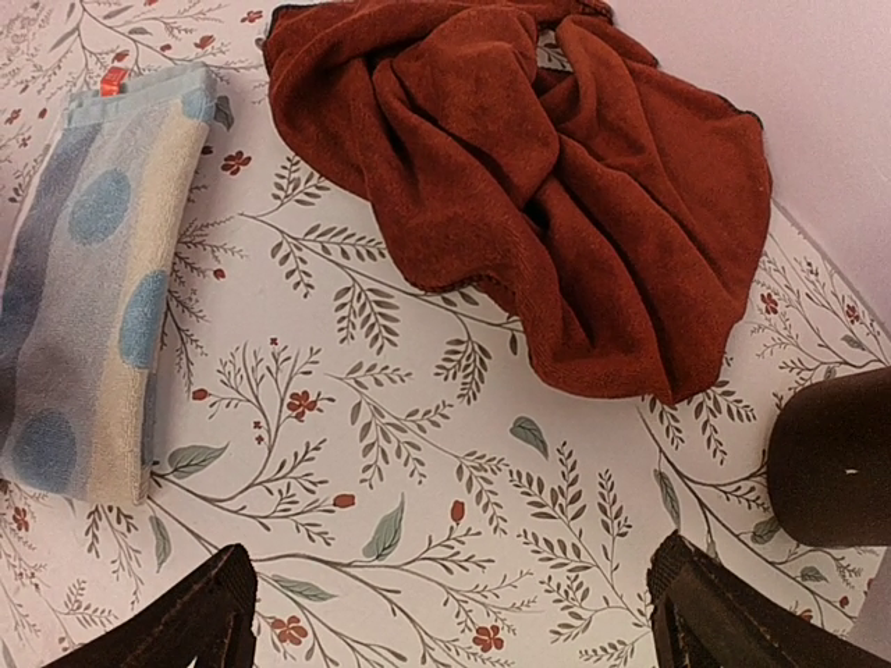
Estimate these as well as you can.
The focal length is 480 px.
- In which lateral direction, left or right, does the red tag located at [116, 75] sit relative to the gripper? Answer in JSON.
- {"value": "left"}
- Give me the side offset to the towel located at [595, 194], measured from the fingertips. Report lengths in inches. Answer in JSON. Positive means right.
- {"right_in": 3}
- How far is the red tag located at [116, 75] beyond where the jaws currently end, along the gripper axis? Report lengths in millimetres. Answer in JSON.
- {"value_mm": 246}
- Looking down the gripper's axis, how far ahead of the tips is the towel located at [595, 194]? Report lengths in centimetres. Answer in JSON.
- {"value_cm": 17}
